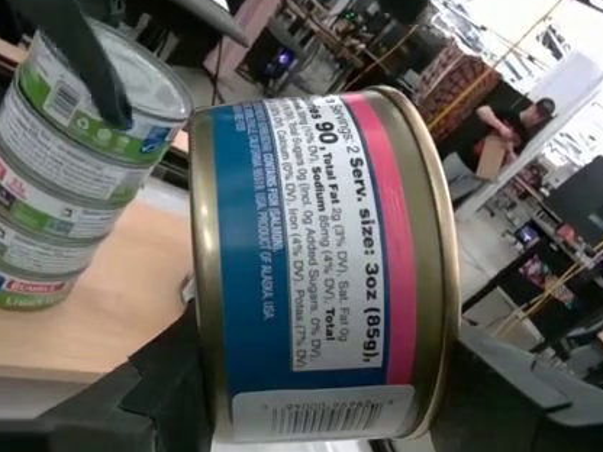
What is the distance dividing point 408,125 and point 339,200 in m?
0.023

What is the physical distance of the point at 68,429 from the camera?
0.041m

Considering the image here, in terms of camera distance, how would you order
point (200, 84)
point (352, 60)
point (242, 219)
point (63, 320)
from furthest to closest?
point (352, 60) > point (200, 84) > point (63, 320) > point (242, 219)

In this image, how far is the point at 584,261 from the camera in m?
2.527

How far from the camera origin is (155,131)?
233 mm

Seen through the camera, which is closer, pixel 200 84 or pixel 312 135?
pixel 312 135

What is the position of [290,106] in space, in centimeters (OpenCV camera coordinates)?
(-0.2, -2.5, 10.0)

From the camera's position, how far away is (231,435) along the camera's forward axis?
93 millimetres

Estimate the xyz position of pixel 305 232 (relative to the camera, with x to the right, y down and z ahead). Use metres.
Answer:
(0.001, 0.001, 0.087)

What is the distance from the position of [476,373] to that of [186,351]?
47 mm

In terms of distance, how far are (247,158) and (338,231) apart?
0.074ft

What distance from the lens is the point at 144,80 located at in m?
0.243

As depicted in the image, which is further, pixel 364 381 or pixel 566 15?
pixel 566 15

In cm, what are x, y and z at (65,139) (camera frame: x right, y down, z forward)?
(-11.4, -4.2, 22.0)

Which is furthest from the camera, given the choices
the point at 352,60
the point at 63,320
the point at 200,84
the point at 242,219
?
the point at 352,60

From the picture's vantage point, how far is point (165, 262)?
411mm

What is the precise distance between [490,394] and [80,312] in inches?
11.90

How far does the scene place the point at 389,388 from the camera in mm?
91

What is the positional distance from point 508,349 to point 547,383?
13mm

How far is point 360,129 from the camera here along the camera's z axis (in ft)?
0.315

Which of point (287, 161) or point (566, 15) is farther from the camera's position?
point (566, 15)

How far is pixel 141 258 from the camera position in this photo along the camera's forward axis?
39.2 centimetres
